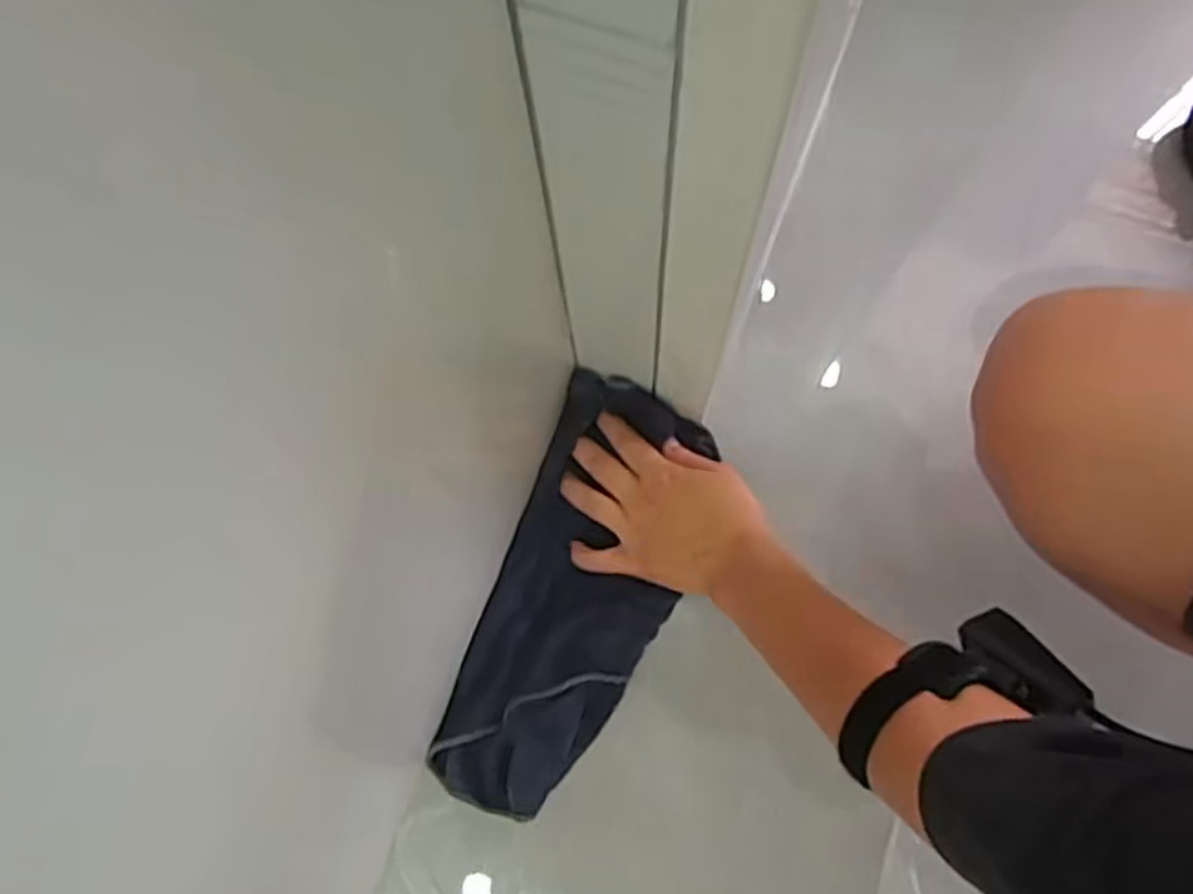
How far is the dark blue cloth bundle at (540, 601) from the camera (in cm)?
60.8
